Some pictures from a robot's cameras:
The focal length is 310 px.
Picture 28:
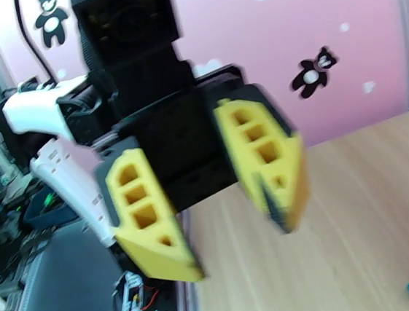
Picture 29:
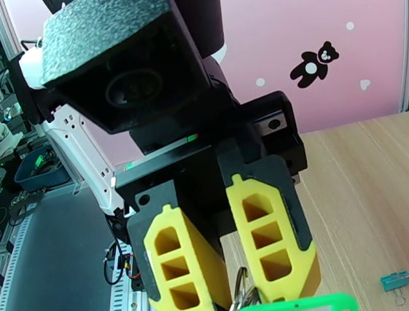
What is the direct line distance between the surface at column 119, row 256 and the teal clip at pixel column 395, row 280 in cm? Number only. 52.8
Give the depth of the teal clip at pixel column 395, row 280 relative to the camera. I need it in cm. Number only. 39.7
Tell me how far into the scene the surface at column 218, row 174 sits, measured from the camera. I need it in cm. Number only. 14.5
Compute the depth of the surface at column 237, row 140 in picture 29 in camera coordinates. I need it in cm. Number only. 13.5
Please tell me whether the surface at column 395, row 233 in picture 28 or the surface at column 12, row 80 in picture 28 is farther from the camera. surface at column 12, row 80 in picture 28
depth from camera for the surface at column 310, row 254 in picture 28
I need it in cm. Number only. 48.3
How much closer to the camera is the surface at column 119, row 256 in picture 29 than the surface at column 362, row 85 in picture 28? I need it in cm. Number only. 16.1
